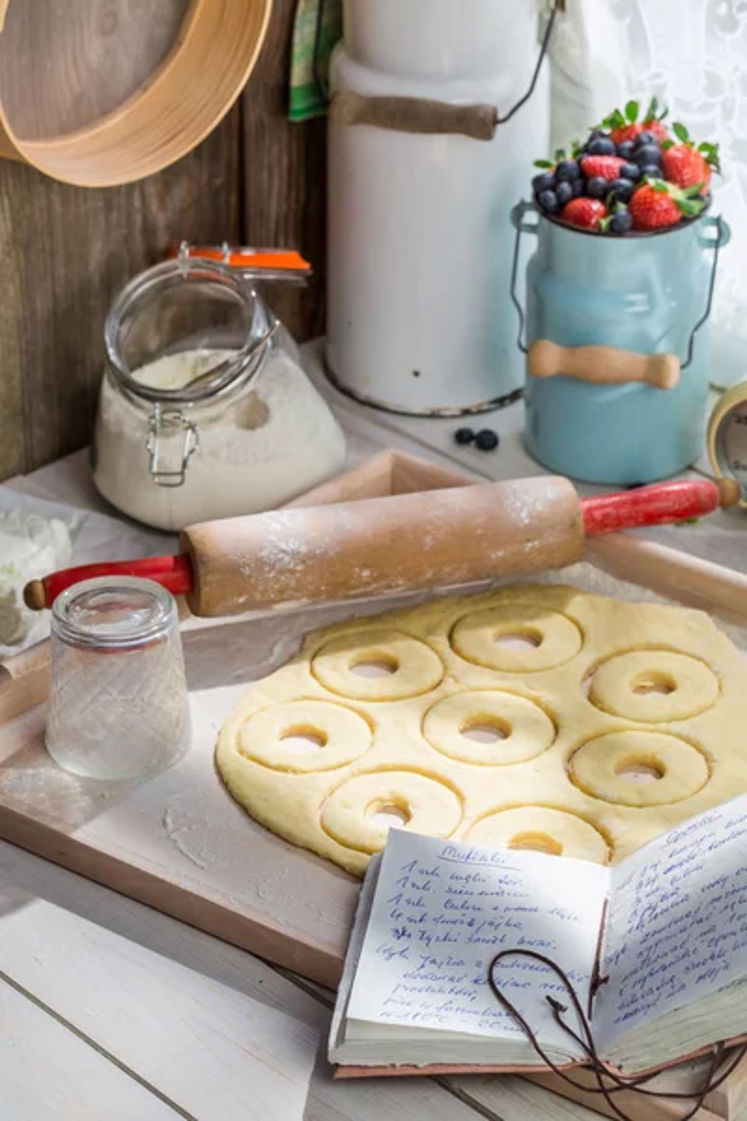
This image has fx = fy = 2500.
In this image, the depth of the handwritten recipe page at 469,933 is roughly 4 feet.
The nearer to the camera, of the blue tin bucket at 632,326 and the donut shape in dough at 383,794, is the donut shape in dough.
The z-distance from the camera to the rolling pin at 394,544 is 5 feet.
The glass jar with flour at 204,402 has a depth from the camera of 5 feet.
